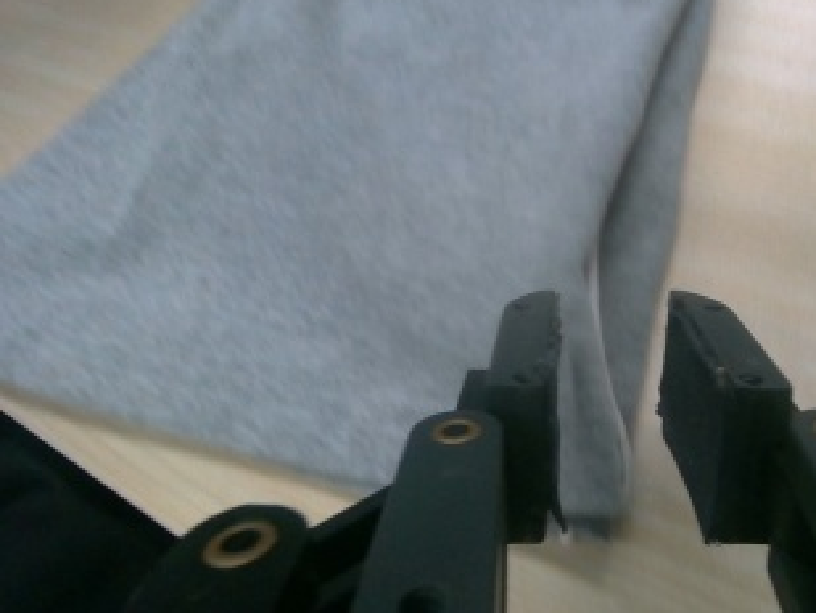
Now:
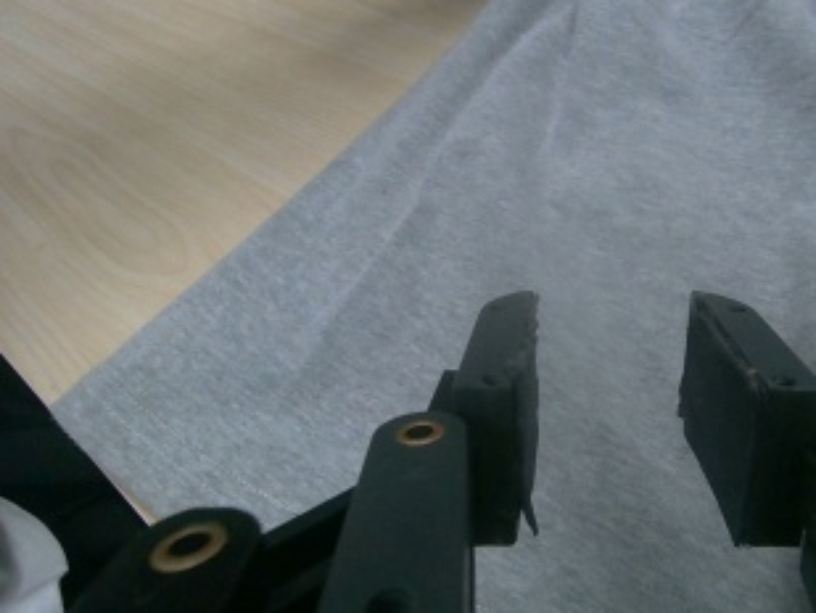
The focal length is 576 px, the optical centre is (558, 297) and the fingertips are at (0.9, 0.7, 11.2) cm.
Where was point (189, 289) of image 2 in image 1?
[4, 177]
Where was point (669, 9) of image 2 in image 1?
out of view
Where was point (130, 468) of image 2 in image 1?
out of view
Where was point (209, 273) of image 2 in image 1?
[23, 163]
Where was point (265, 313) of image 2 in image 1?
[81, 190]
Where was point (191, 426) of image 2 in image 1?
[13, 299]
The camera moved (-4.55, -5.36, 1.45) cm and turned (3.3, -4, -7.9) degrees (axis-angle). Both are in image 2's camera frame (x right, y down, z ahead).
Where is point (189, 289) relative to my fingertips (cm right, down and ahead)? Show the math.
In image 1: (4, 177)
Lens distortion: small
Without the rotation = (4, 177) rotated by (-3.3, 4, 7.9) degrees = (101, 151)
Shift in y = 151 − 289 = -138 px
Pixels from centre = 151 − 297 = -146 px
Depth = (focal length × move down − pixels from centre × move ahead) / shift = (576 × (-5.36) − (-146) × 1.45) / (-138) = (-3087.36 − (-211.7)) / (-138) = -2875.66 / (-138) = 20.8 cm
Right of the camera = (x − centre x) × depth / focal length = (189 − 558) × 20.8 / 576 = -13.3 cm
Down from the camera = (y − centre y) × depth / focal length = (289 − 297) × 20.8 / 576 = -0.3 cm
Offset = (right, down, depth) − fingertips = (-13.3, -0.3, 20.8) − (0.9, 0.7, 11.2) = (-14.2, -1.0, 9.6) cm
Between the fingers? no
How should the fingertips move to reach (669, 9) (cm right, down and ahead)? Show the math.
In image 1: out of view, so can't triangulate
Estimated depth ≈ 26.9 cm
Right of the camera ≈ 5.2 cm
Down from the camera ≈ -13.6 cm
Offset = (right, down, depth) − fingertips = (5.2, -13.6, 26.9) − (0.9, 0.7, 11.2) = (4.3, -14.3, 15.7) cm
Between the fingers? no
